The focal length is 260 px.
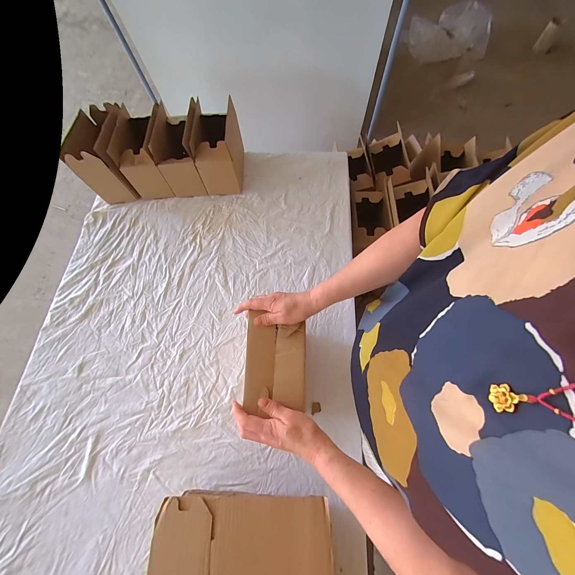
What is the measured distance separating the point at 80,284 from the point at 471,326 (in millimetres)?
912

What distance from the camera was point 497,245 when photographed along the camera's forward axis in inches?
8.05

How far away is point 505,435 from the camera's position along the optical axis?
16.3 centimetres

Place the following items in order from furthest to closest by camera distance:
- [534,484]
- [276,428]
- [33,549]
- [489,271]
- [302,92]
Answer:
[302,92]
[33,549]
[276,428]
[489,271]
[534,484]

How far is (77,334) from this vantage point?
68.3 cm

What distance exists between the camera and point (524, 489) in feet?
0.48

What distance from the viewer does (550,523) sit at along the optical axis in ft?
0.44

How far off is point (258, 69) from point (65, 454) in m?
1.23

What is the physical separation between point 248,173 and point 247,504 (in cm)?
87.0

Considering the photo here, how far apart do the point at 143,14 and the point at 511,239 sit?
1.23 meters

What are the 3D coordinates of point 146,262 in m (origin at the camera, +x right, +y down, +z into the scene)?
(-0.417, -0.073, 0.763)

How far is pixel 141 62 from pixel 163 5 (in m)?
0.28

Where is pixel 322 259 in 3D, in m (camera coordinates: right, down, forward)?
(0.099, -0.079, 0.730)

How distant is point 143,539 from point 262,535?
0.908ft

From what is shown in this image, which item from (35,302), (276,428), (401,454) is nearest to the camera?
(401,454)

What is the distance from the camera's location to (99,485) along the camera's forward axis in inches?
21.79

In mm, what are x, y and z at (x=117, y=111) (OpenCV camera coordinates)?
(-508, -525, 769)

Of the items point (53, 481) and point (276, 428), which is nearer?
point (276, 428)

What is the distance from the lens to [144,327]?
68.4 centimetres

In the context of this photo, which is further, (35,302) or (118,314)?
(35,302)

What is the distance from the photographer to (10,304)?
152.1 centimetres

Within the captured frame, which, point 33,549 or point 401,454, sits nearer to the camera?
point 401,454

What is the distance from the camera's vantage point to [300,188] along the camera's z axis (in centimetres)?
84.0
